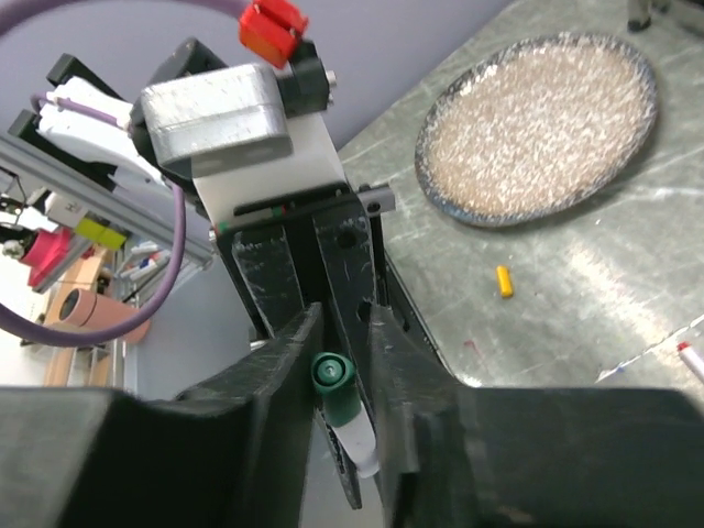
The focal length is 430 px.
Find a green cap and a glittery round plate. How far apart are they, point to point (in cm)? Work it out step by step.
Green cap: at (333, 371), depth ≈ 11.9 cm
Glittery round plate: at (543, 121), depth ≈ 50.5 cm
Gap across the image ≈ 29.6 cm
Depth gap = 50.5 - 11.9 = 38.6 cm
Total distance = √(gap across the image² + depth gap²) = √(29.6² + 38.6²) = 48.6 cm
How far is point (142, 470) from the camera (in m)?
0.035
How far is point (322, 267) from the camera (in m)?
0.179
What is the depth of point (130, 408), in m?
0.034
